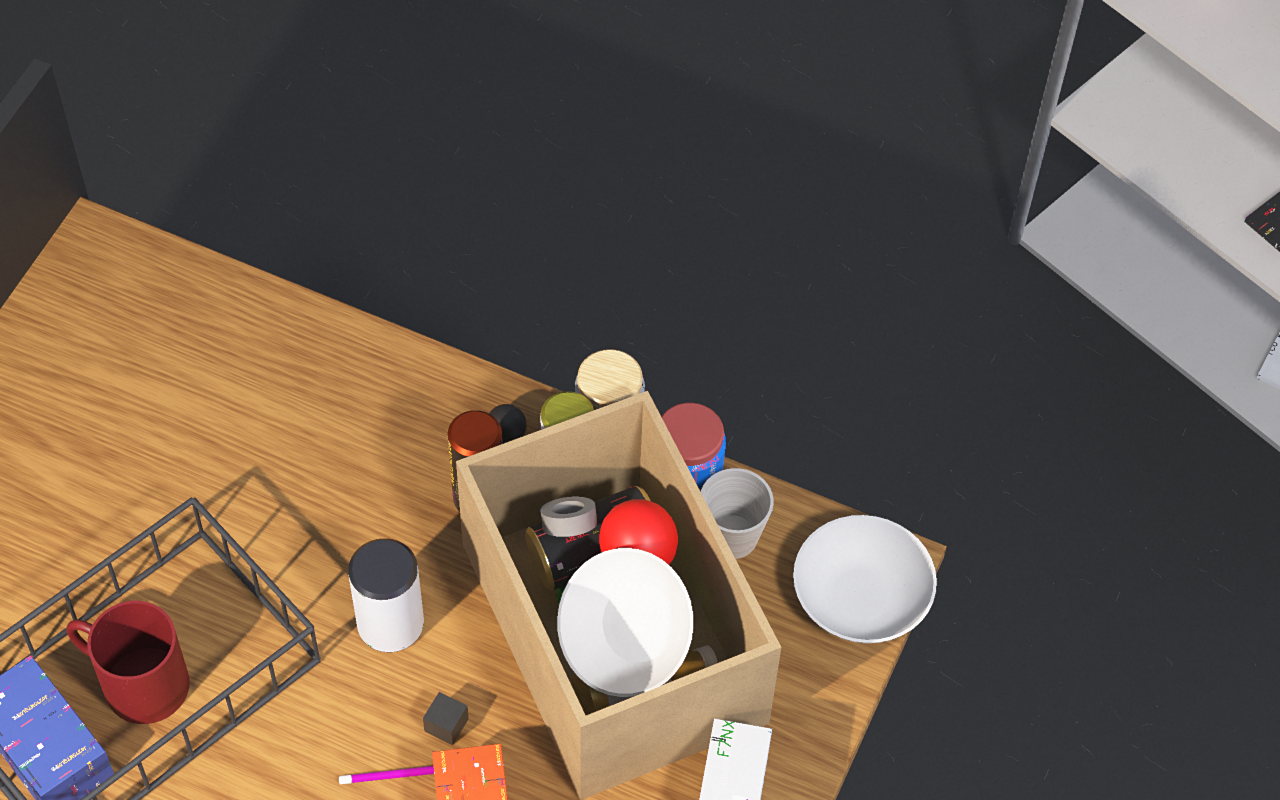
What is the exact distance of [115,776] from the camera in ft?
7.67

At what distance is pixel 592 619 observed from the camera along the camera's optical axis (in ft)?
7.88

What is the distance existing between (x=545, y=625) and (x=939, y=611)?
908 mm

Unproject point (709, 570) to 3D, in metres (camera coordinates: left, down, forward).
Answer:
(-0.067, 0.164, 2.437)

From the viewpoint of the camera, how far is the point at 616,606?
2400mm

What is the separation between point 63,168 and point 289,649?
0.63 m

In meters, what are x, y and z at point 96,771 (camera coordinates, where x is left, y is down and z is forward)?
(0.512, 0.350, 2.383)

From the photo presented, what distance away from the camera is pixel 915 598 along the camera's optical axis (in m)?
2.52

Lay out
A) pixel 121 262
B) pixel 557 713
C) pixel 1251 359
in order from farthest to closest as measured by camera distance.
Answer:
pixel 1251 359 > pixel 121 262 > pixel 557 713

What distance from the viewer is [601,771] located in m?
2.38

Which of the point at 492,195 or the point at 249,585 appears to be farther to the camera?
the point at 492,195

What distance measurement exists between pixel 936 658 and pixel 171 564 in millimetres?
1115

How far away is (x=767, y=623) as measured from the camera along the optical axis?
232.9 centimetres

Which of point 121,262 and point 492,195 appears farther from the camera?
point 492,195

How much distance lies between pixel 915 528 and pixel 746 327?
0.38 m

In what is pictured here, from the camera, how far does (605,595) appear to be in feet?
7.88

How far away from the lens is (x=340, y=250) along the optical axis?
3550mm

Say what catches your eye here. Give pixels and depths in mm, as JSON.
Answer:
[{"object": "cup", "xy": [739, 507], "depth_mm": 2565}, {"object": "bowl", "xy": [864, 579], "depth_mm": 2541}]
